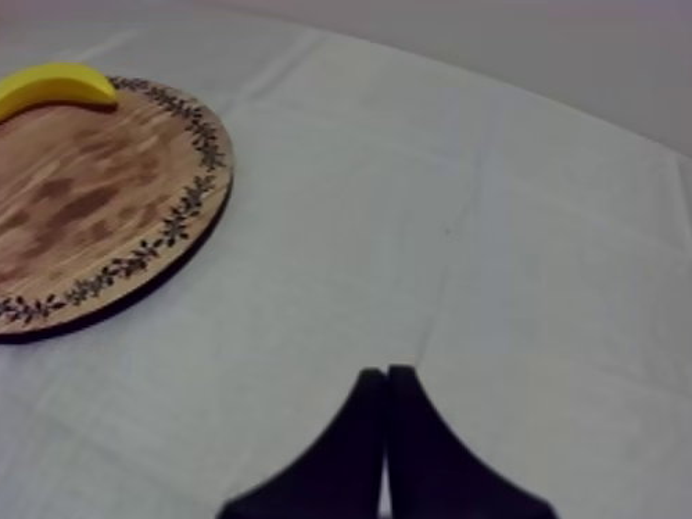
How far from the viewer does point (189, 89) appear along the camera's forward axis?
48.0cm

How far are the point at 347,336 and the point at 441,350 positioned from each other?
0.058m

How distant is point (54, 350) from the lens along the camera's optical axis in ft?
0.906

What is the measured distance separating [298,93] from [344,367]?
297 mm

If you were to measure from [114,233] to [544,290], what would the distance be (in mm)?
301

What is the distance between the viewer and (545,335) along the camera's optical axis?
0.339m

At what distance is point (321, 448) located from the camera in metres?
0.078

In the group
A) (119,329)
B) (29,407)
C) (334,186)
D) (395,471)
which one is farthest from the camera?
(334,186)

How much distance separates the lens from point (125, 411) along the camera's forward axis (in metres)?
0.261

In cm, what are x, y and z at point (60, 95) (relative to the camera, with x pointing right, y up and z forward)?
(-26.5, 14.8, 42.8)

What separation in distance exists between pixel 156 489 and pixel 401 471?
0.679 ft

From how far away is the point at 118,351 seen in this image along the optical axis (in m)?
0.284

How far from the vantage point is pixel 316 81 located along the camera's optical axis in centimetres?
52.0

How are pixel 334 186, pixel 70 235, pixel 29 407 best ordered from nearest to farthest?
pixel 29 407 < pixel 70 235 < pixel 334 186

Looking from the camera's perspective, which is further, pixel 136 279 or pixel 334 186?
pixel 334 186

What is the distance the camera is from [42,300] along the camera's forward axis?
0.955ft

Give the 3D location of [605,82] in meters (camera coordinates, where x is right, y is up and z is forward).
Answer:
(0.294, 0.206, 0.544)

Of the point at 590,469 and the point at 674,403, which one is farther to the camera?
the point at 674,403

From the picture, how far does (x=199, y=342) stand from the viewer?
30.0 centimetres

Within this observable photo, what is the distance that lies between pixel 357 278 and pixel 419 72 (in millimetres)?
311

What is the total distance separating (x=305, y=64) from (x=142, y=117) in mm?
193

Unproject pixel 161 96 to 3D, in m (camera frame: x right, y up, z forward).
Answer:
(-0.168, 0.145, 0.449)

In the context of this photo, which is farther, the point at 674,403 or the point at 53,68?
the point at 53,68
